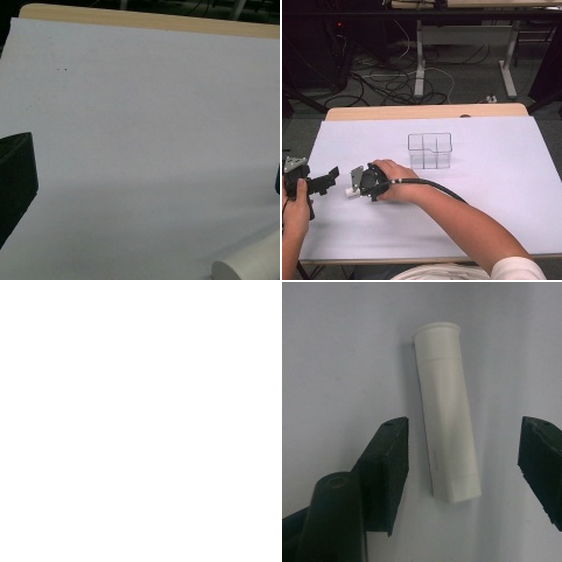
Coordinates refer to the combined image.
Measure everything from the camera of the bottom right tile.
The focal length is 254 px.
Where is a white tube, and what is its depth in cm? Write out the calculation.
Pixel: (445, 407)
Endpoints: (434, 323), (458, 502)
Span in the image = sqrt((458 - 434)^2 + (502 - 323)^2) = 181 px
Physical span ≈ 8.7 cm
Depth = focal length * physical span / span in the image = 254 * 8.7 / 181 = 12.2 cm
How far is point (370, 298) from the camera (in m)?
0.140
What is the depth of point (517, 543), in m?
0.156
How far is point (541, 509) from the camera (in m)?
0.169
